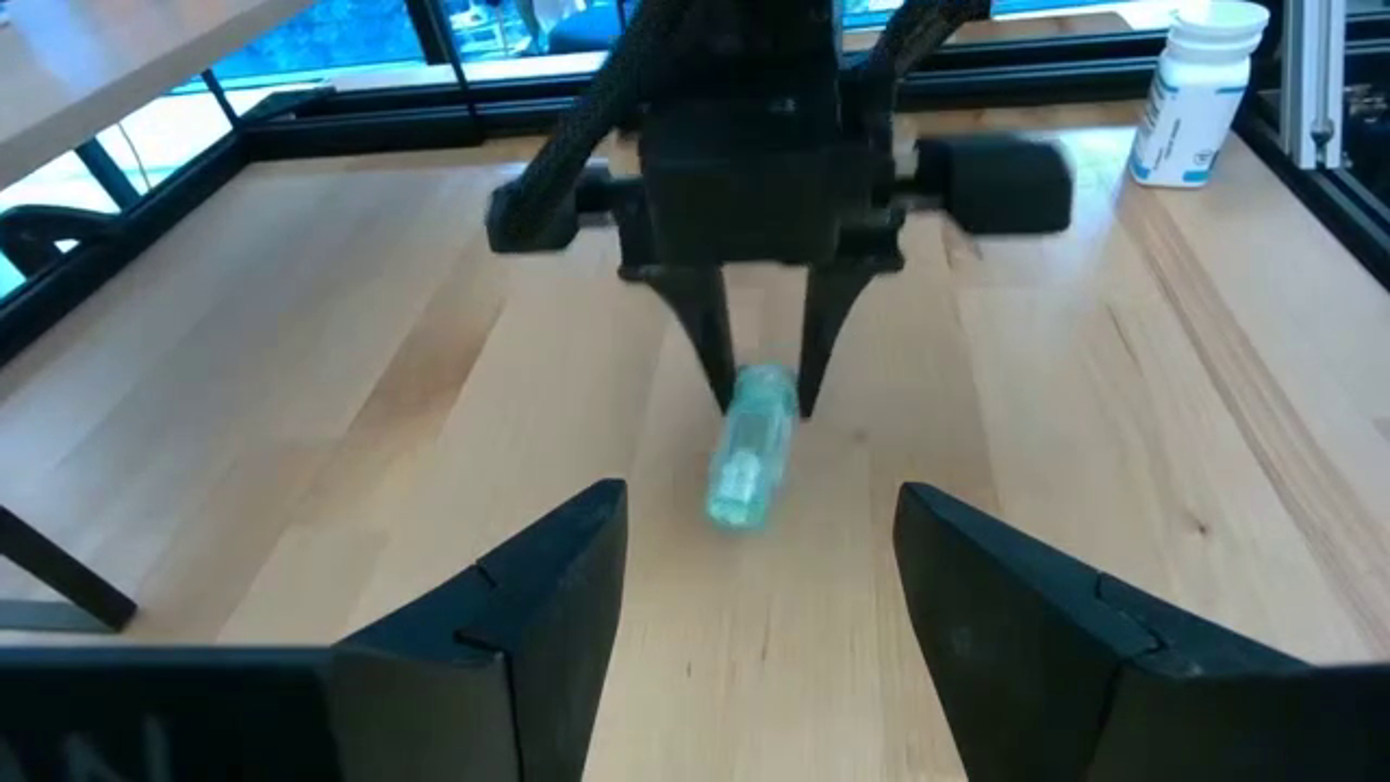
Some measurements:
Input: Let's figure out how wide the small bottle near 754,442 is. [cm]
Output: Around 2.6 cm across.
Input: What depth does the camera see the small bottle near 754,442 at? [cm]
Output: Close to 26.6 cm.
